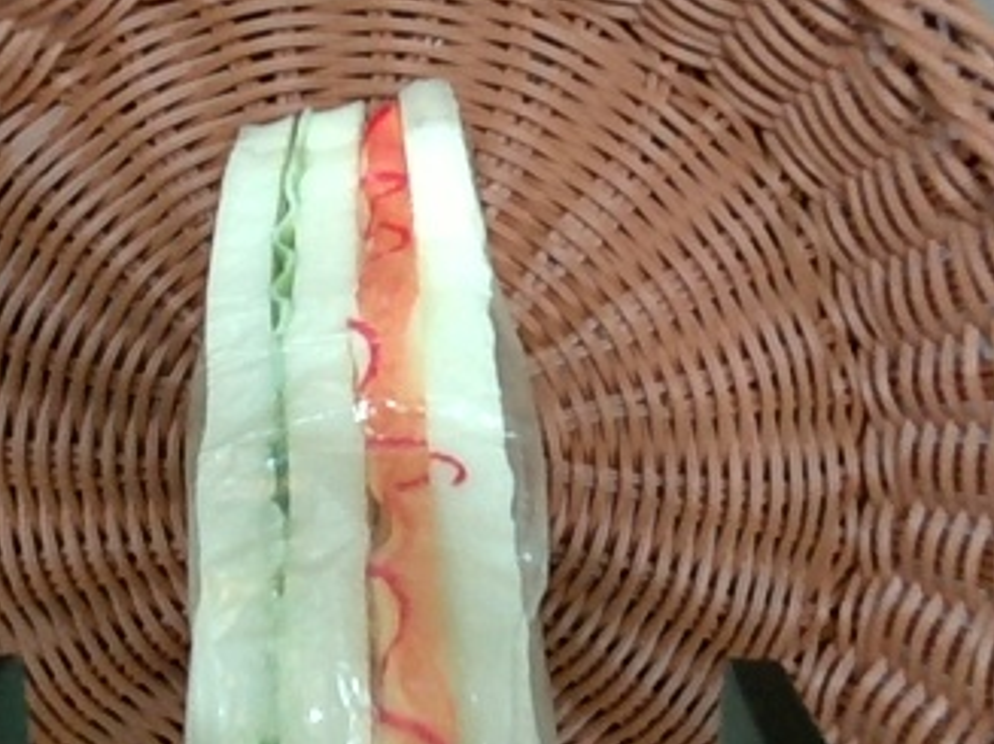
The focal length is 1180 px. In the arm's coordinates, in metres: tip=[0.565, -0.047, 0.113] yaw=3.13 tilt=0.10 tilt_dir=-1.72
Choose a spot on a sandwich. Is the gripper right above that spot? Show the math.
Sandwich: pixel (366, 563)
Going straight down, the gripper lands at: (382, 678)
Error right in the image ≈ -0.002 m
Error up in the image ≈ 0.014 m
Image right, in the arm's axes = (cos(yaw), sin(yaw)) = (cos(3.13), sin(3.13)) = (-1.000, 0.012)
Image up, in the arm's axes = (-sin(yaw), cos(yaw)) = (-0.012, -1.000)
Move = error right * image right + error up * image up = -0.002 * (-1.000, 0.012) + 0.014 * (-0.012, -1.000) = (0.002, -0.014) m
Goal = tip + move = (0.565, -0.047) + (0.002, -0.014) = (0.567, -0.061) m
Length of the move = sqrt(0.002^2 + (-0.014)^2) = 0.014 m
Lined up (within 0.02 m)? 0.014 < 0.02, so yes
